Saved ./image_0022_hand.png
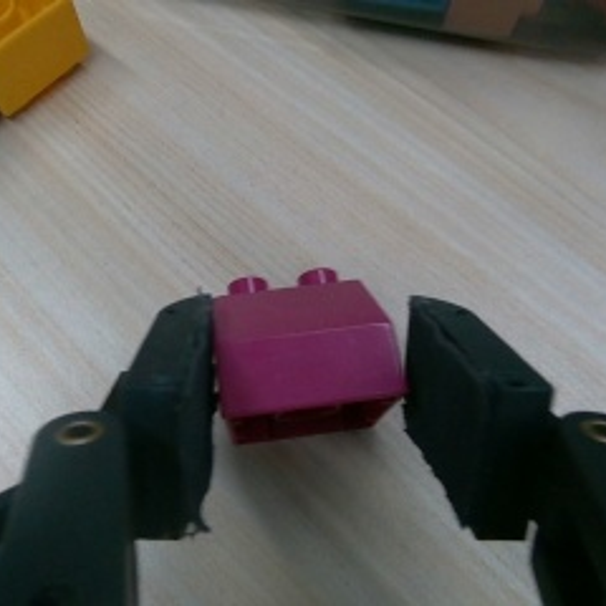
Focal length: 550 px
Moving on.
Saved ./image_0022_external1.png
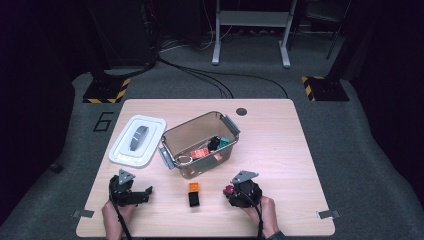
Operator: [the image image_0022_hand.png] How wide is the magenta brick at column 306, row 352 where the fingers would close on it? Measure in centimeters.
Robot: 2.8cm.
